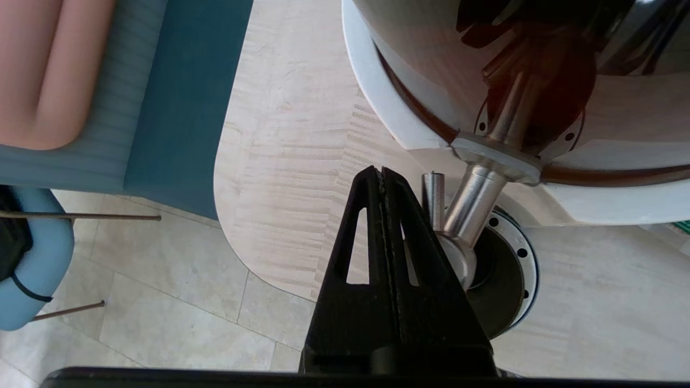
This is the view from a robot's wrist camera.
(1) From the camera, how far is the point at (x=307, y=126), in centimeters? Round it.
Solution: ~44 cm
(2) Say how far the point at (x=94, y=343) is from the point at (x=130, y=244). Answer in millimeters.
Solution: ~534 mm
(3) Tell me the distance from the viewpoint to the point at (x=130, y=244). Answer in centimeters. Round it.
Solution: ~160 cm
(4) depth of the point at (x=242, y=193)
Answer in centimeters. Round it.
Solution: ~46 cm
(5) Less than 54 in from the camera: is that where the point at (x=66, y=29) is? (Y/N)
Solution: Y
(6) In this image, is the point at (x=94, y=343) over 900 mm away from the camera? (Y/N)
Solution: Y
